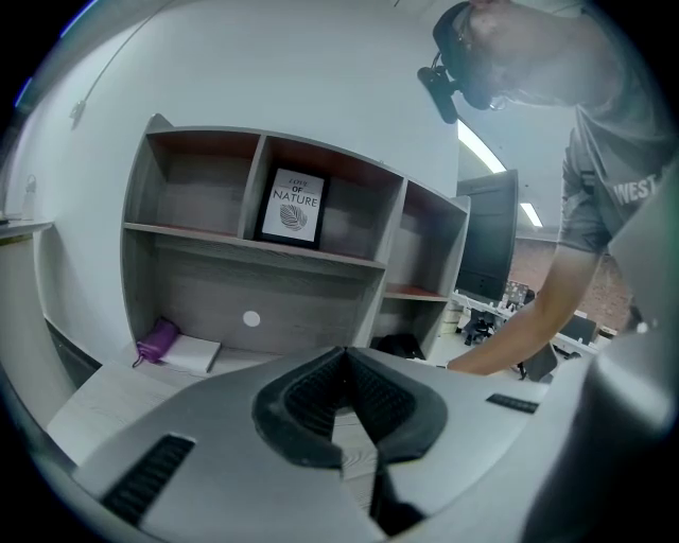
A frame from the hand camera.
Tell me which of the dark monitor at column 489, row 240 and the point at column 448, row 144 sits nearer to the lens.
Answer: point at column 448, row 144
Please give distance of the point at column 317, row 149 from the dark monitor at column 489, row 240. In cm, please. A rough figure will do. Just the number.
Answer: 93
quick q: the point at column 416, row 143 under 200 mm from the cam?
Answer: Nope
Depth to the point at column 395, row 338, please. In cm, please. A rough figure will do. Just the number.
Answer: 51
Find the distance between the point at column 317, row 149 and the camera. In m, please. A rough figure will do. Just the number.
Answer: 0.27
